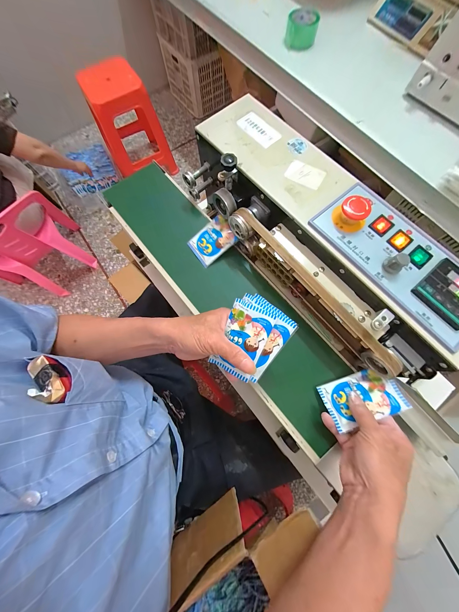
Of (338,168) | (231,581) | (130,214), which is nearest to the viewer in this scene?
(338,168)

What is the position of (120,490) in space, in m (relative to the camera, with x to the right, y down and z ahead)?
(-0.112, 0.190, 0.217)

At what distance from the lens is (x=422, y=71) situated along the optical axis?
0.651 meters

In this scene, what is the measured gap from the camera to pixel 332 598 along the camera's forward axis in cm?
19.9

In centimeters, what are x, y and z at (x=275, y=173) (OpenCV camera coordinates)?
(7.7, -22.0, 35.1)

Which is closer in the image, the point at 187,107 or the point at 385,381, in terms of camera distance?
the point at 385,381

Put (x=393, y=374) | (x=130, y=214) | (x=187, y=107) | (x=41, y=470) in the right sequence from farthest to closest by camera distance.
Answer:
1. (x=187, y=107)
2. (x=130, y=214)
3. (x=393, y=374)
4. (x=41, y=470)

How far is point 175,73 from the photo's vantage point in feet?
5.445

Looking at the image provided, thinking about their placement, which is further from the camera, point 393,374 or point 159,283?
point 159,283

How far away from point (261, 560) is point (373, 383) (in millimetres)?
298

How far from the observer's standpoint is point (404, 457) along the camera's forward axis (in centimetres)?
24.4

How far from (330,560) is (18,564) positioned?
271 millimetres

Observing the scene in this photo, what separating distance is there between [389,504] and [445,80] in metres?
1.082

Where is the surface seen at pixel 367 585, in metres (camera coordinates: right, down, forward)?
(0.127, 0.258, 0.195)

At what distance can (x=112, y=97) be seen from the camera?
1.107 m

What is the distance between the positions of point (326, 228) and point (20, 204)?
1.067 meters

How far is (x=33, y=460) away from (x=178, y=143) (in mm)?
2116

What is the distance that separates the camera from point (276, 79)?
97.3 cm

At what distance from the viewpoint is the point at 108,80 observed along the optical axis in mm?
1084

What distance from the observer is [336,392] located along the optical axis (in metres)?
0.332

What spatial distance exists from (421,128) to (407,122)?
0.162 ft

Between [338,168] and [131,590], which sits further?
[338,168]

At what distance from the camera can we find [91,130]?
1.698 metres
